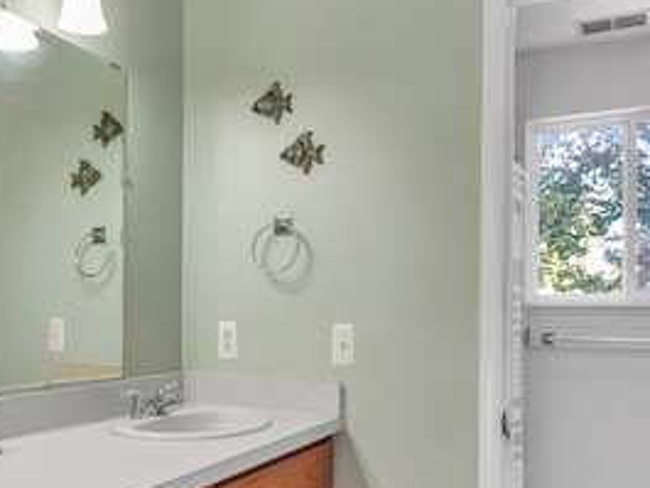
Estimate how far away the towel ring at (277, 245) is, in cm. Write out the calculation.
Edges: (281, 215), (281, 283)
True size ≈ 21.1 cm
Size in pixels = 283 − 215 = 68 px
Focal length ≈ 690 px
Depth = focal length × true size / size in pixels = 690 × 21.1 / 68 = 214.1 cm
